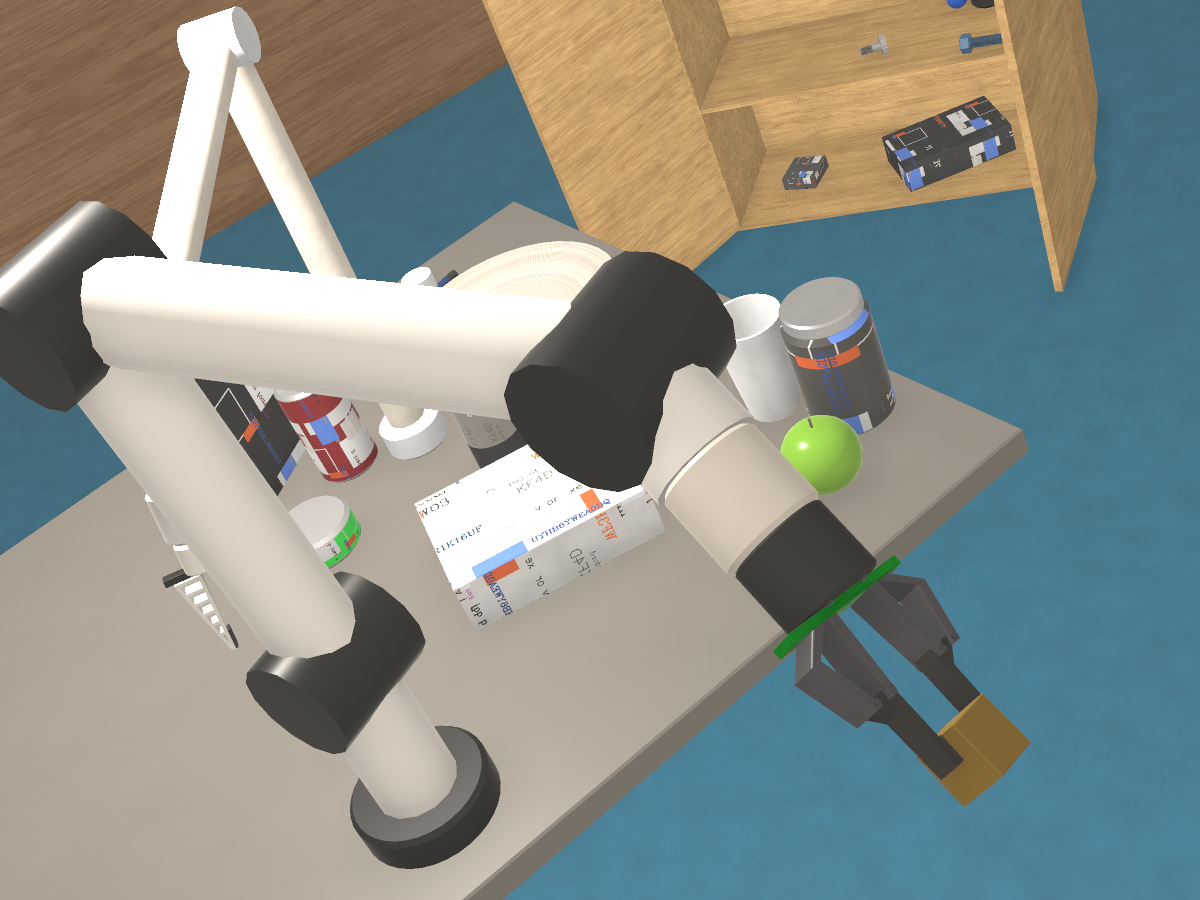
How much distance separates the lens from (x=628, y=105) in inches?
117.63

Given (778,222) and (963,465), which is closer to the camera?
(963,465)

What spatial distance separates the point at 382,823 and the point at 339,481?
519 mm

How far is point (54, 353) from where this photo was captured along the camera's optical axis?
3.073 ft

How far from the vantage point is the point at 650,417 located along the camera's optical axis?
2.696 ft

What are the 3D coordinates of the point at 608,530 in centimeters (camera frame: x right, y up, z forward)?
(0.8, -7.2, 141.4)

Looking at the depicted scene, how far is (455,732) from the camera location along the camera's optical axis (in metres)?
1.28

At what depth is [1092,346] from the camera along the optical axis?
2621 millimetres

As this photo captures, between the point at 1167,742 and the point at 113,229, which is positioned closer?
the point at 113,229

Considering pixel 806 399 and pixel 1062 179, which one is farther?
pixel 1062 179

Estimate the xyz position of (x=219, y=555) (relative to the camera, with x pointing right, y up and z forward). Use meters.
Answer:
(-0.258, -0.072, 1.068)

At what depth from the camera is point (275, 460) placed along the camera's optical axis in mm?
1702

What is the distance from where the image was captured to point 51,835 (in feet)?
4.64

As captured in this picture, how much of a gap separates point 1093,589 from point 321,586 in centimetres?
143.3

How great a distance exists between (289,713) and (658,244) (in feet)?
6.90

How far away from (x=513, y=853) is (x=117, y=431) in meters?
0.45

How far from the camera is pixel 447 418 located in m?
1.70
